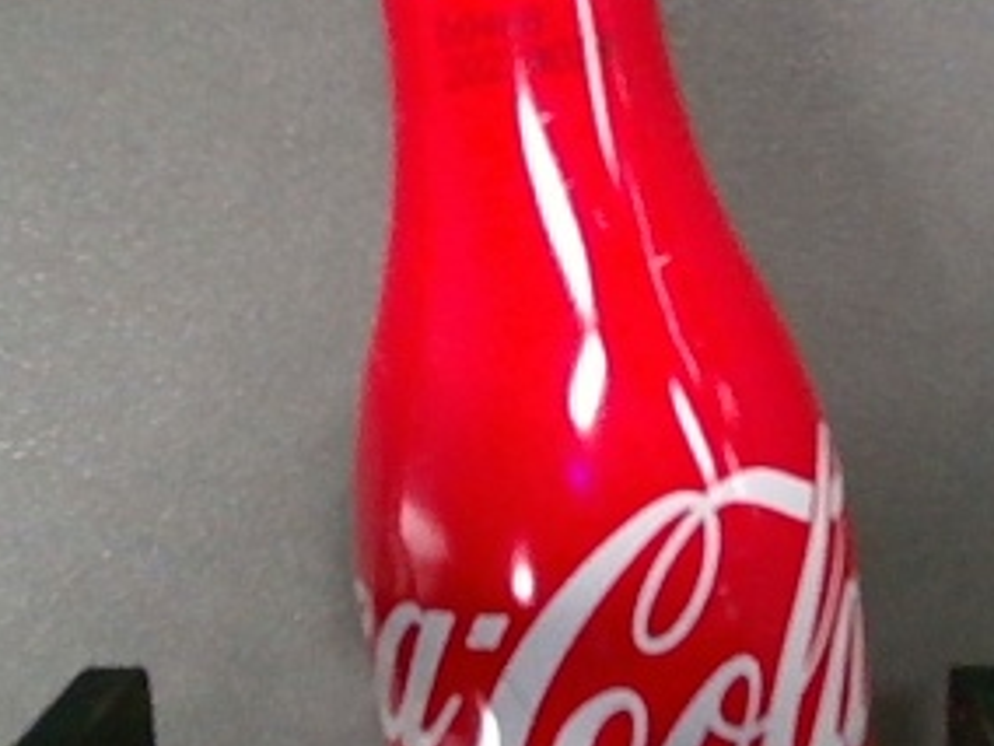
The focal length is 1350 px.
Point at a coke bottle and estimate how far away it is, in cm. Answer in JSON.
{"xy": [610, 597], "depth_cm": 12.3}
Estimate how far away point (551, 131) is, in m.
0.127
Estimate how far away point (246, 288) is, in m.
0.168
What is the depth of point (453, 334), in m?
0.128
